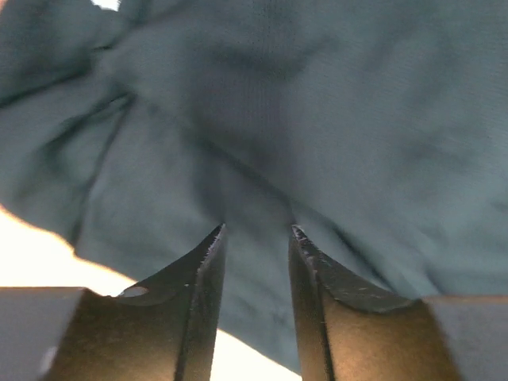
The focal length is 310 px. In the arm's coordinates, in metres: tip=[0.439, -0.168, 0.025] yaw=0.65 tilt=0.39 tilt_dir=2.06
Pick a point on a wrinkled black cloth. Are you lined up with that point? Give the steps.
Wrinkled black cloth: pixel (161, 121)
Spot straight below the gripper: (256, 228)
Error right in the image ≈ -0.041 m
Error up in the image ≈ 0.052 m
Image right, in the arm's axes = (cos(yaw), sin(yaw)) = (cos(0.65), sin(0.65)) = (0.796, 0.605)
Image up, in the arm's axes = (-sin(yaw), cos(yaw)) = (-0.605, 0.796)
Move = error right · image right + error up · image up = -0.041 · (0.796, 0.605) + 0.052 · (-0.605, 0.796) = (-0.064, 0.017) m
Goal = tip + move = (0.439, -0.168) + (-0.064, 0.017) = (0.375, -0.151) m
Length of the move = √((-0.064)² + 0.017²) = 0.066 m
Lined up (within 0.02 m)? 0.066 ≥ 0.02, so no
